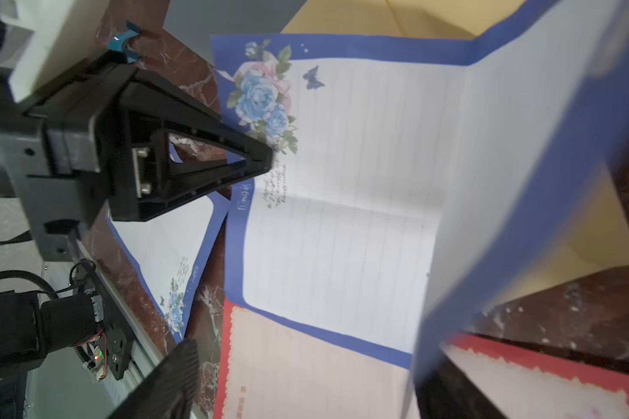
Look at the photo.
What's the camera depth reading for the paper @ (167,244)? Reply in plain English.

Its depth is about 325 millimetres.

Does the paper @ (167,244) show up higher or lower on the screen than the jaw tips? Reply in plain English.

In the picture, the paper @ (167,244) appears higher than the jaw tips.

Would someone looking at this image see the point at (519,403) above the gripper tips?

No.

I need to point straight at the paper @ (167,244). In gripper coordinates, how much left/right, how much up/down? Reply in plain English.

Shift 155 millimetres left and 110 millimetres down.

